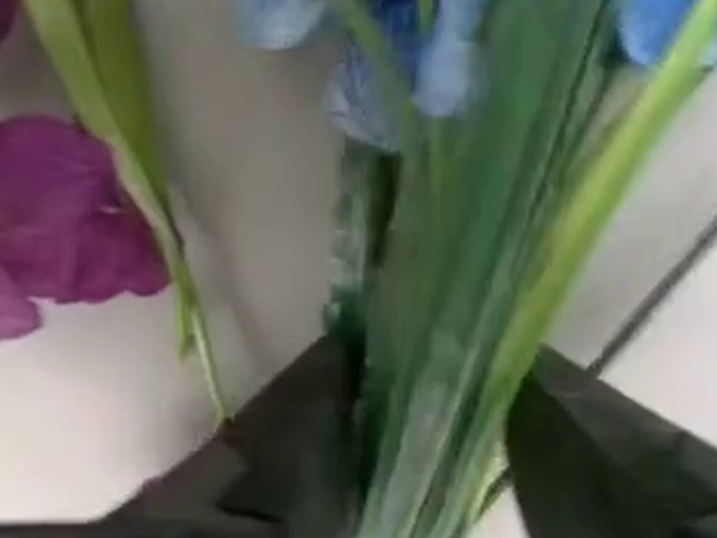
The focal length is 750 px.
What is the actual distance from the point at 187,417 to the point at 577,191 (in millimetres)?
68

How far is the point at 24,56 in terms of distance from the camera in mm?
94

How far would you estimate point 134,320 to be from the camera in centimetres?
10.8

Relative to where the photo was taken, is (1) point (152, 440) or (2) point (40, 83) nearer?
(2) point (40, 83)

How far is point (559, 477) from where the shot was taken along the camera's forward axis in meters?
0.080

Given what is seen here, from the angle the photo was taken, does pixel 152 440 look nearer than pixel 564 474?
No

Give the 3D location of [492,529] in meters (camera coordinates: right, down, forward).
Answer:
(0.022, 0.042, 0.122)

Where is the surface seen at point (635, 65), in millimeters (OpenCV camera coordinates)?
(29, -22, 78)

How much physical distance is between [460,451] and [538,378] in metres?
0.013

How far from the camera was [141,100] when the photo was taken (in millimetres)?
94

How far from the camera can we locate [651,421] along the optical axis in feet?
0.252

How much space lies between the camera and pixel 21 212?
79 mm

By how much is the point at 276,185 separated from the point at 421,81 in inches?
1.16

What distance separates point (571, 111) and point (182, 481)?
0.173ft

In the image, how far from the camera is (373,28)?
82mm

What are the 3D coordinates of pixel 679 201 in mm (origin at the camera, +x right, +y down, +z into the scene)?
(46, -10, 105)

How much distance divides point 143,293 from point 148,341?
1.3 centimetres

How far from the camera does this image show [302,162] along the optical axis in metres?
0.100

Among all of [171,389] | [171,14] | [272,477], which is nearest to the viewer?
[272,477]

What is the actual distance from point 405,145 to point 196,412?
5.6 cm

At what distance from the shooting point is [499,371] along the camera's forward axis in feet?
0.287

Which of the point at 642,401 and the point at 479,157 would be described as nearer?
the point at 479,157

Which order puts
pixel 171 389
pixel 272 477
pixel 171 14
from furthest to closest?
pixel 171 389 → pixel 171 14 → pixel 272 477
